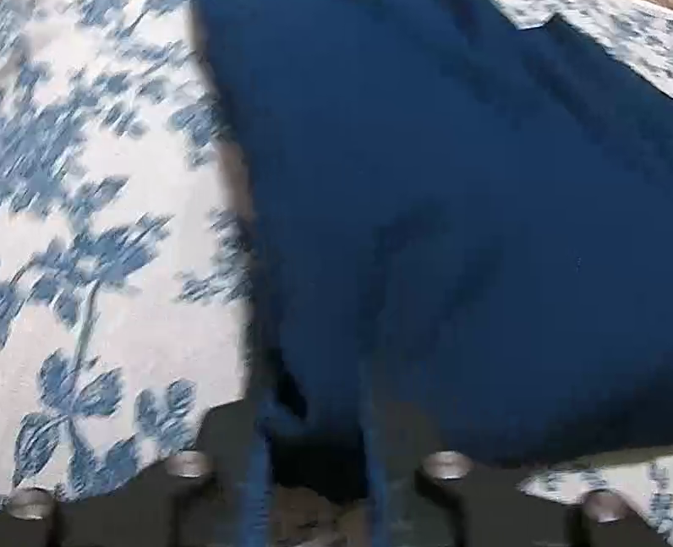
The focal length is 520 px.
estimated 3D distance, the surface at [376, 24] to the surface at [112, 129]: 0.157 m
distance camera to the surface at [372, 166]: 0.177 m
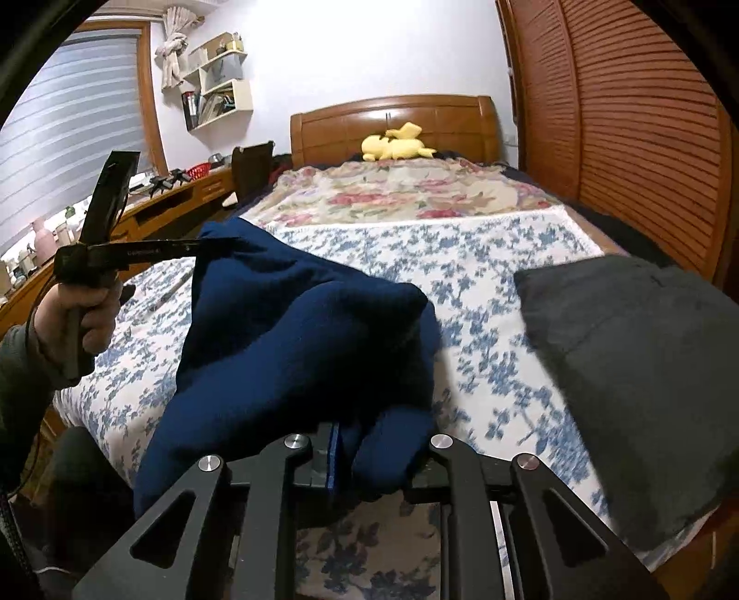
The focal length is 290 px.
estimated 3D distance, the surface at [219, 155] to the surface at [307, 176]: 1.097 m
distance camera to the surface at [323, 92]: 1.585 m
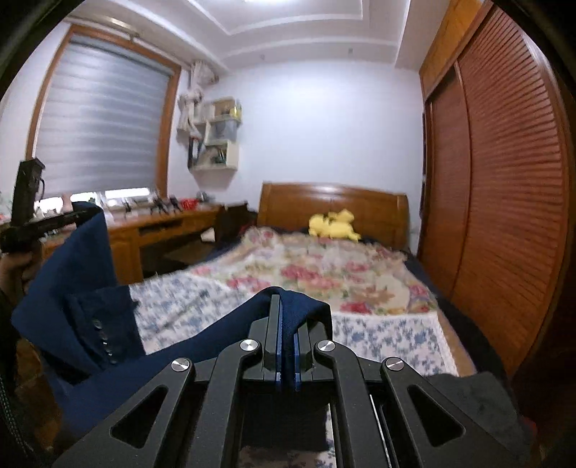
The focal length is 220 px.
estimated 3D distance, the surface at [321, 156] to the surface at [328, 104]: 0.599 m
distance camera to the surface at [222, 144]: 2.132 m
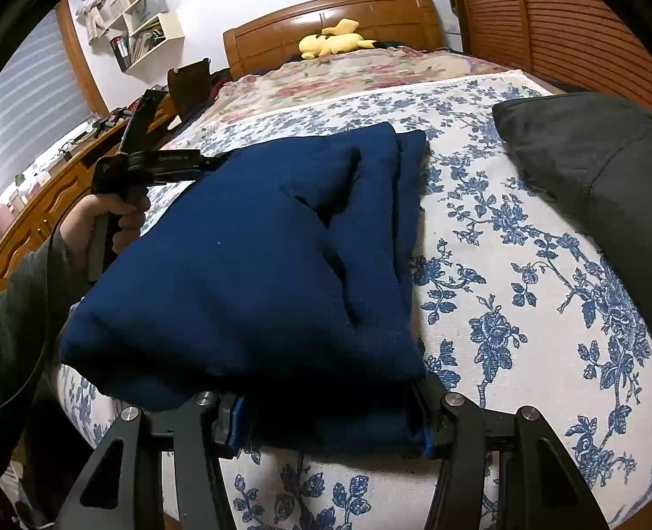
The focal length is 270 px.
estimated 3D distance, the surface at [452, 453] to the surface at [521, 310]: 0.097 m
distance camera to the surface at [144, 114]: 0.212 m
